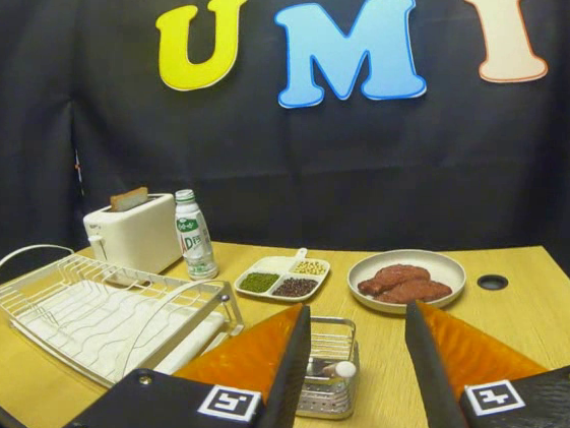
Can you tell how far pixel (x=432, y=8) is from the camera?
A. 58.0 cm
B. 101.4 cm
A. 58.0 cm
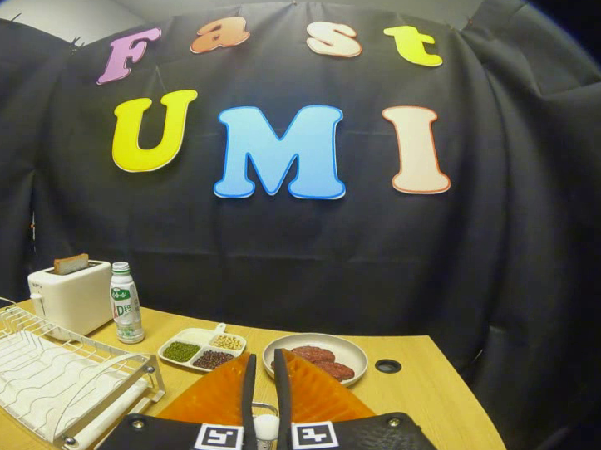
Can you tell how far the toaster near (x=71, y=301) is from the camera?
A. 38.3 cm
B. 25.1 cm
A. 38.3 cm
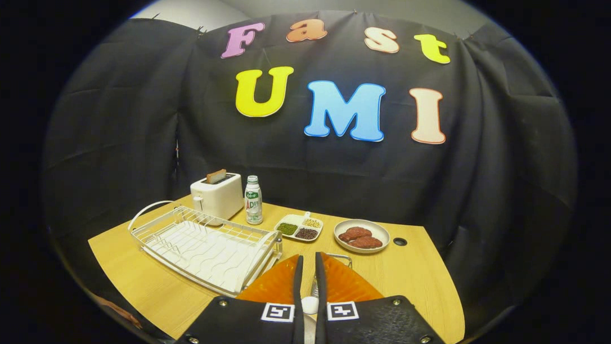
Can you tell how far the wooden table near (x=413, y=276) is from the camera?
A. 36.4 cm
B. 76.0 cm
A. 36.4 cm
